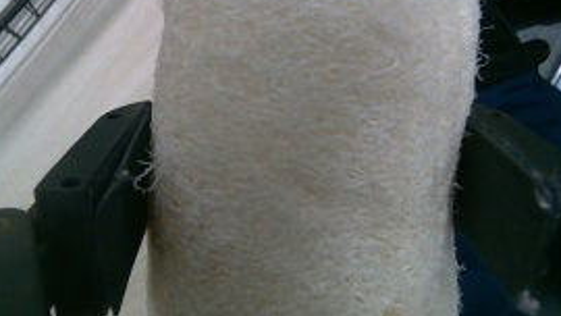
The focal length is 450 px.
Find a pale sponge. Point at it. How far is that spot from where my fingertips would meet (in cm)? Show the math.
Where the fingertips would meet: at (294, 132), depth ≈ 11.4 cm
Pale sponge: at (312, 154), depth ≈ 7.2 cm
Ahead = object depth - fingertip depth = 7.2 - 11.4 = -4.2 cm
Right of the fingertips ≈ 0.0 cm
Down from the fingertips ≈ 0.1 cm
Straight-line distance = √(ahead² + right² + down²) = √((-4.2)² + 0.0² + 0.1²) = 4.2 cm
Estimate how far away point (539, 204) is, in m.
0.067
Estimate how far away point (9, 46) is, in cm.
21.9
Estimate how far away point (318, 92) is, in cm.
7.1
